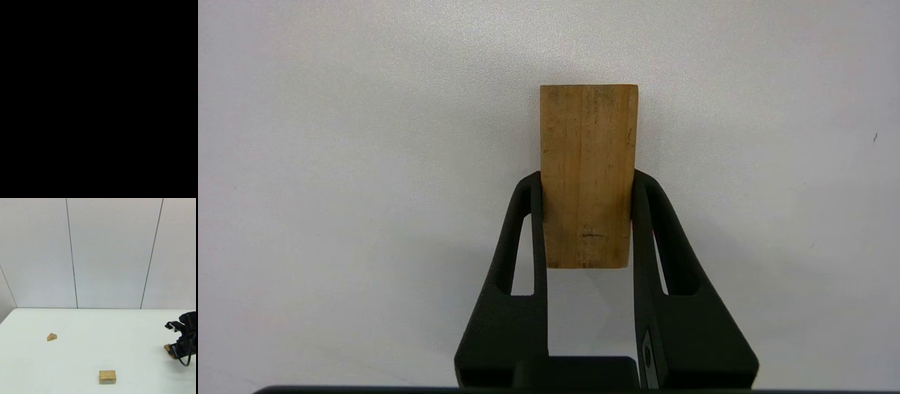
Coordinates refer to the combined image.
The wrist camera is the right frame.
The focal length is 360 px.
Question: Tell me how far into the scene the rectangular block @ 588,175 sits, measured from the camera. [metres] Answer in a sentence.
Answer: In camera coordinates, the rectangular block @ 588,175 has a depth of 0.122 metres.

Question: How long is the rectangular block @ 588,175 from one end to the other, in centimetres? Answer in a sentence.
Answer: Based on the photo, the length of the rectangular block @ 588,175 is estimated at 6.5 centimetres.

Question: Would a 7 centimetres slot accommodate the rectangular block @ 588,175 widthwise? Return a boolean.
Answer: true

